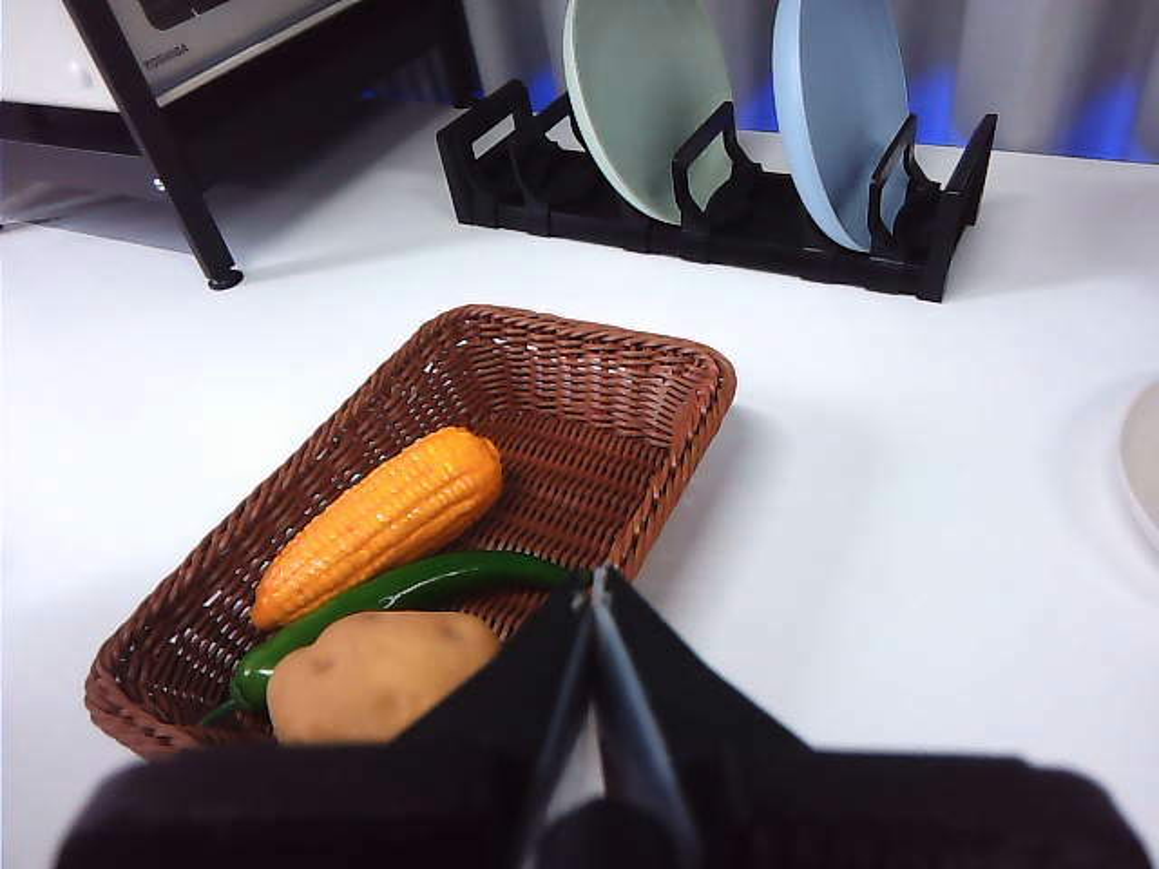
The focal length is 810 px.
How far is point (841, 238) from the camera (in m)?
0.538
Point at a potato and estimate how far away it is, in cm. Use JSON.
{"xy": [375, 670], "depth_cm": 31.0}
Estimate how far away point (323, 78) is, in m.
0.710
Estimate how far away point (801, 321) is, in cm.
55.4
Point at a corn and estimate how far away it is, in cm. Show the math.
Position in the image: (428, 493)
Endpoints: (253, 615), (494, 449)
Size in pixels = sqrt((494 - 253)**2 + (615 - 449)**2) = 293 px
Actual size ~ 13.5 cm
Depth = focal length * actual size / size in pixels = 810 * 13.5 / 293 = 37.3 cm
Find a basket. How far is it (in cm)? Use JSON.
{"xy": [602, 417], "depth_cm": 47.3}
